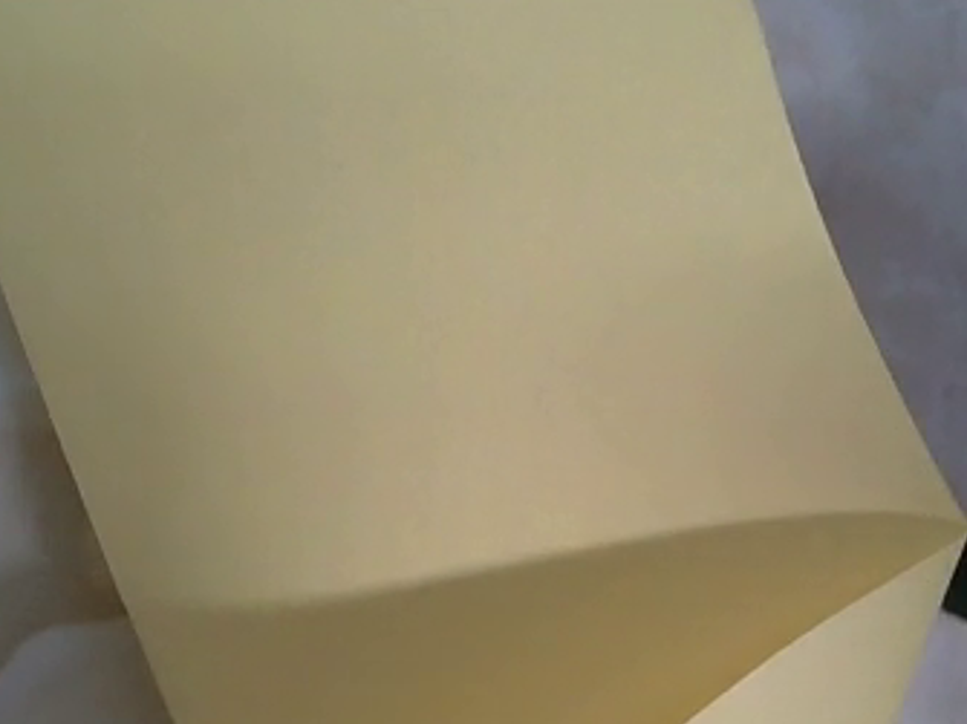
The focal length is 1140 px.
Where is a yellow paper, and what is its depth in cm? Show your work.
Location: (495, 451)
Opposite edges: (101, 536), (831, 256)
Span in pixels = sqrt((831 - 101)^2 + (536 - 256)^2) = 782 px
Actual span ≈ 9.5 cm
Distance from the camera = focal length * actual span / span in pixels = 1140 * 9.5 / 782 = 13.8 cm
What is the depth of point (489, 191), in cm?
13.2
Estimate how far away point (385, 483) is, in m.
0.13
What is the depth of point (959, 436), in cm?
26.2
